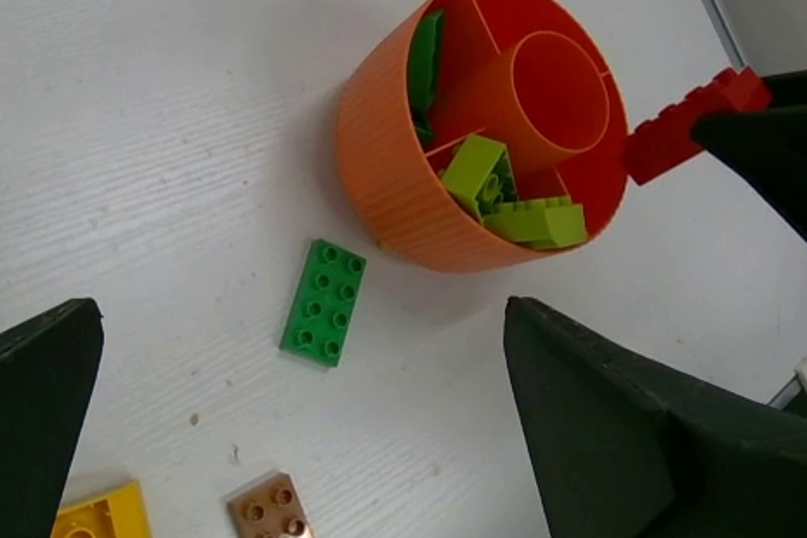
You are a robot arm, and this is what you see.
[request] Lateral alignment with the small yellow lego near [101, 533]: which direction should the gripper move?
Options: left | right
[reply] left
[request] Taking the small yellow lego near [101, 533] as the fixed target, in which direction, right or left, must the green lego near [328, 285] travel within the frame?
Options: left | right
[reply] left
[request] In the image, is the small yellow lego near [101, 533] up or down from the green lego near [328, 285]?
Options: down | up
[reply] down
[request] Does moving the gripper forward 0.24 m result in the fingertips passing the green lego near [328, 285]?
Options: Yes | No
[reply] Yes
